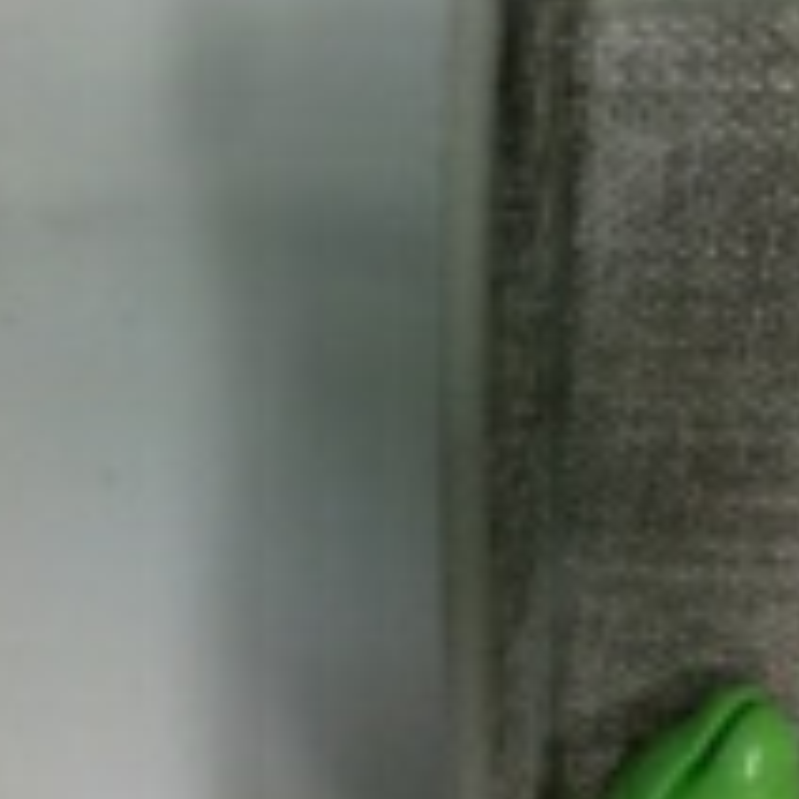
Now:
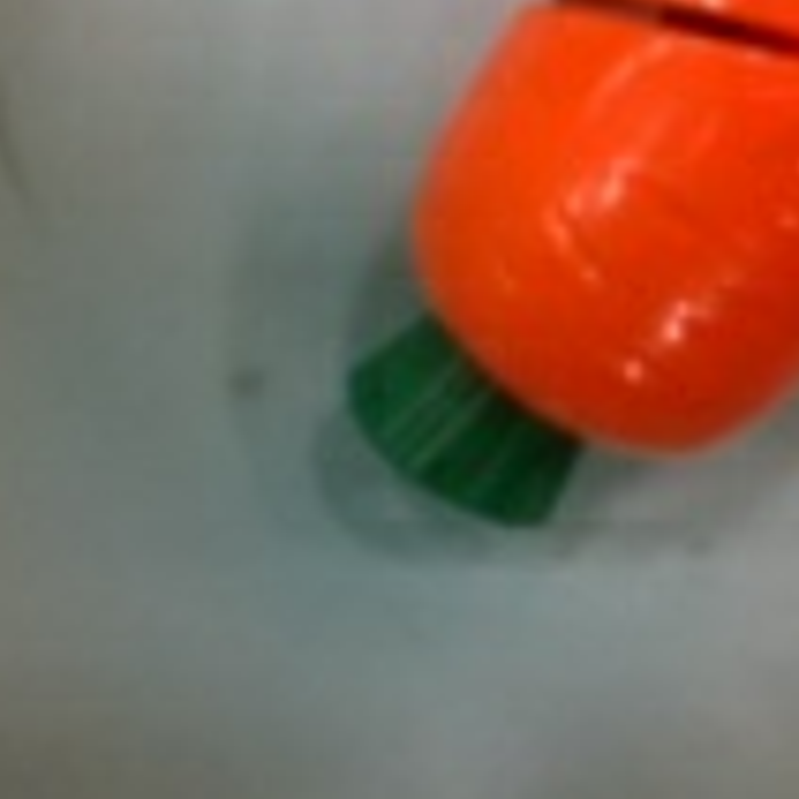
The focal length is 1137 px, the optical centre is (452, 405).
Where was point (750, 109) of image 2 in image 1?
out of view
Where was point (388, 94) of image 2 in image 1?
out of view
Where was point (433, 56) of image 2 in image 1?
out of view
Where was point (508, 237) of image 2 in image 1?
out of view
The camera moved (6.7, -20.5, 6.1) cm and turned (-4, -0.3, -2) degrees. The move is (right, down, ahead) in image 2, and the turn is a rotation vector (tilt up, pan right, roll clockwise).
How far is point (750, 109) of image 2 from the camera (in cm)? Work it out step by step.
Match in image 1: out of view, so can't triangulate
Estimated depth: about 7.0 cm
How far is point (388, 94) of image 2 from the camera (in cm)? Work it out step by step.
Match in image 1: out of view, so can't triangulate
Estimated depth: about 10.3 cm
